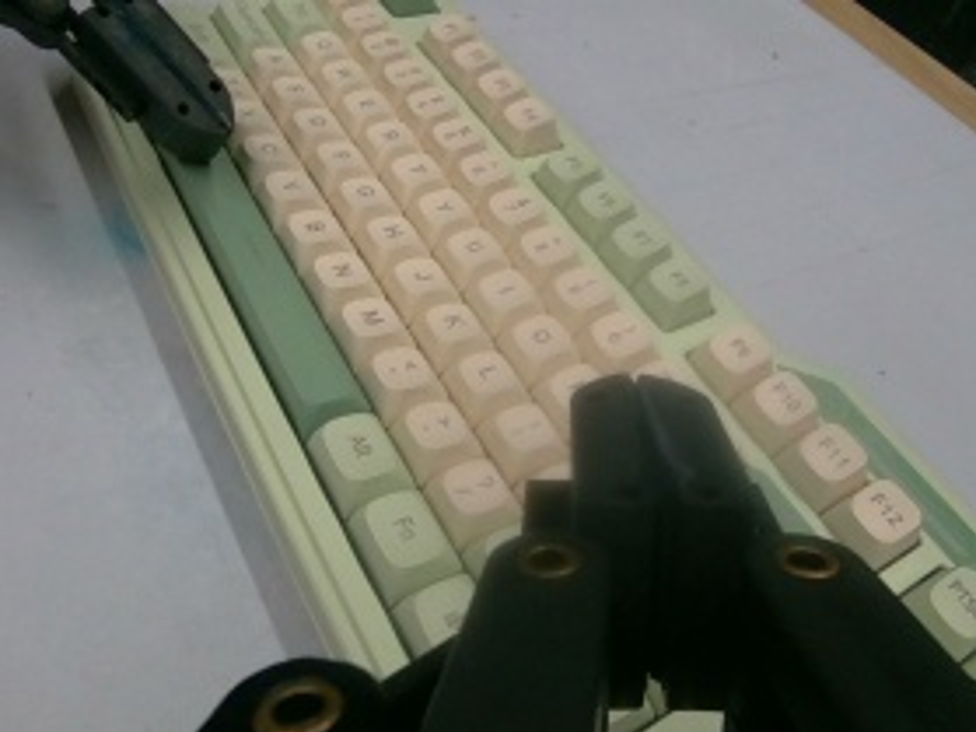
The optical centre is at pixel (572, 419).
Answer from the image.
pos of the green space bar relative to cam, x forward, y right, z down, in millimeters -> (184, -63, -11)
